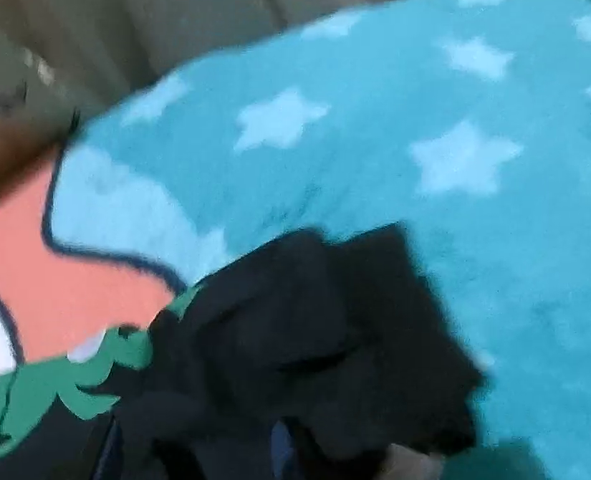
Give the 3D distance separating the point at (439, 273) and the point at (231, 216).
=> 10.9 cm
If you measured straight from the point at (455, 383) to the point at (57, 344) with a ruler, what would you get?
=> 19.8 cm
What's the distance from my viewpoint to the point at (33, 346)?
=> 21.0 cm
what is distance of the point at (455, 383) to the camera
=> 11.8 cm
